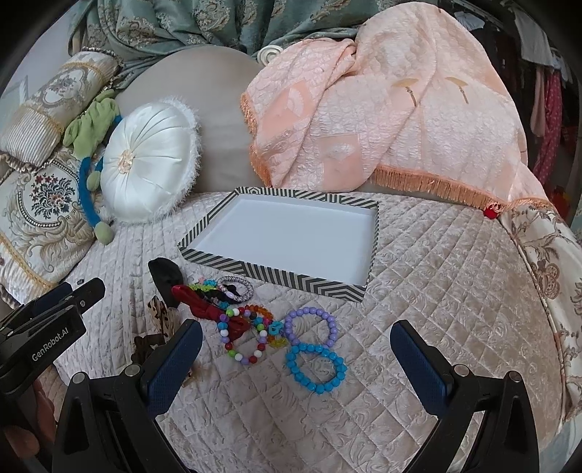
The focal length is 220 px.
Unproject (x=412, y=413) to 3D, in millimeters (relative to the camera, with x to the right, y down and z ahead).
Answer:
(130, 167, 174)

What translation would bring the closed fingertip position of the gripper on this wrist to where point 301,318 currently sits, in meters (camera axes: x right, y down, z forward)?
(0.010, 0.044, 0.160)

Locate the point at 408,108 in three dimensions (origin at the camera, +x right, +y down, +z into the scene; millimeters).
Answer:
(257, -335, 369)

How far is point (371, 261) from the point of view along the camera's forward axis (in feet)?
1.063

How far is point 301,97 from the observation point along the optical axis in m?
0.424

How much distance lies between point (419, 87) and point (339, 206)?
1.214 feet

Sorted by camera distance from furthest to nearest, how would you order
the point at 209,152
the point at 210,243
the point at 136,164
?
the point at 209,152 → the point at 136,164 → the point at 210,243

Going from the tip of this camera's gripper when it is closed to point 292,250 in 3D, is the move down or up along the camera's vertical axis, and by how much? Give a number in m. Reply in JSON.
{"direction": "up", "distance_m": 0.050}

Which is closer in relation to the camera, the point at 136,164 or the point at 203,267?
the point at 203,267

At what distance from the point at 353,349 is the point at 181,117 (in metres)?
0.655

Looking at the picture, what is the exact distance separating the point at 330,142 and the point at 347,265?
30.9 cm

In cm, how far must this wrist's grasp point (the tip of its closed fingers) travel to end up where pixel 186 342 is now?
6.4

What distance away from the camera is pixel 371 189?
0.520 metres

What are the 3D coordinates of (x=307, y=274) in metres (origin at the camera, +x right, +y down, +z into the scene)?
(0.022, 0.024, 0.342)

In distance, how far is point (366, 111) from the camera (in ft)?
1.350

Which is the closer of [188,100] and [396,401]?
[396,401]

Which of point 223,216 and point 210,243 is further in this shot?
point 223,216

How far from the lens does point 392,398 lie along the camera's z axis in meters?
0.193

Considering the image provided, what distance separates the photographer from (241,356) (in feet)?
0.801

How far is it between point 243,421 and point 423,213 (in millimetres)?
518

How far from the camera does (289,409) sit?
0.200 m

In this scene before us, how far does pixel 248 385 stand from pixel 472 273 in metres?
0.400

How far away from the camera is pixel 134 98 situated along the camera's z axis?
49.9 centimetres

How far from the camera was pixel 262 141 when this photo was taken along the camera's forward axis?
47.6cm

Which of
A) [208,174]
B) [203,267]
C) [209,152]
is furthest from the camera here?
[208,174]

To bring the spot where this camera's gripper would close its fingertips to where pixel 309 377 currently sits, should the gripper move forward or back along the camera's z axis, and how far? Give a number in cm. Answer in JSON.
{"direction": "forward", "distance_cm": 9.7}

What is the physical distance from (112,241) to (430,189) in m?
0.882
